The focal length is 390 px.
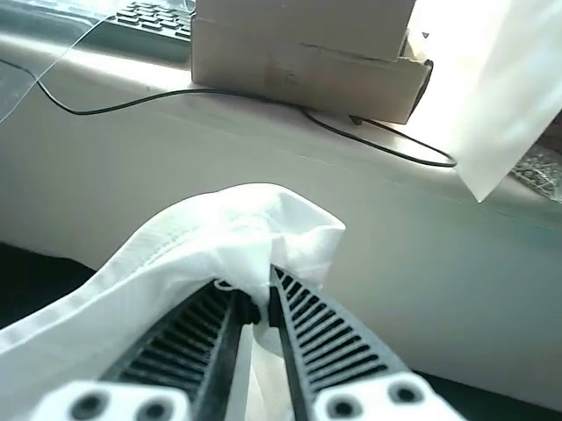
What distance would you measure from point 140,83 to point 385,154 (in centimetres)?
20.1

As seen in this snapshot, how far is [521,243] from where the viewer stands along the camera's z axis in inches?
13.19

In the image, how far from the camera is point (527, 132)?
216 millimetres

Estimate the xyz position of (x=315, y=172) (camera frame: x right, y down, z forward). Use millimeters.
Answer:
(21, -32, 333)

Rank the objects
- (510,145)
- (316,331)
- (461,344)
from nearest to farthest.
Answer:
(316,331), (510,145), (461,344)

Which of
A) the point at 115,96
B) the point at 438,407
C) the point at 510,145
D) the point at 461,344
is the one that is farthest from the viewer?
the point at 461,344

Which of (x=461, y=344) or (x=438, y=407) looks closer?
(x=438, y=407)

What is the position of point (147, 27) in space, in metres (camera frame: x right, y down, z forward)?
(-0.124, -0.160, 0.346)

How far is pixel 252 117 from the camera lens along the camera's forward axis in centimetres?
29.8

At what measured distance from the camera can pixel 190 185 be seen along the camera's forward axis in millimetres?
372

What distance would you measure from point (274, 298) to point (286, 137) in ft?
0.67

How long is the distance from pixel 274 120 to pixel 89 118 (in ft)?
0.57

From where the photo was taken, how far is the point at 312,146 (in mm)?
305

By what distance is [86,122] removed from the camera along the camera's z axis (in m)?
0.35

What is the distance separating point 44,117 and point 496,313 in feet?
1.53

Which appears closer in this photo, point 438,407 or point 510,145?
point 438,407

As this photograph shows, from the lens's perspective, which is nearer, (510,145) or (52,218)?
(510,145)

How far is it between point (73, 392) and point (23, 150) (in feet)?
1.30

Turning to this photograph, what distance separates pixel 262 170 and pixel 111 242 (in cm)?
21.1

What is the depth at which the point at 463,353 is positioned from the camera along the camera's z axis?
1.415 feet

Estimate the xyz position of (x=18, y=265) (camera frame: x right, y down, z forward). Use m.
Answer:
(-0.324, 0.065, 0.472)

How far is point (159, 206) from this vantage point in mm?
392

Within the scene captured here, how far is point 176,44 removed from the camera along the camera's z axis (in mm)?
338
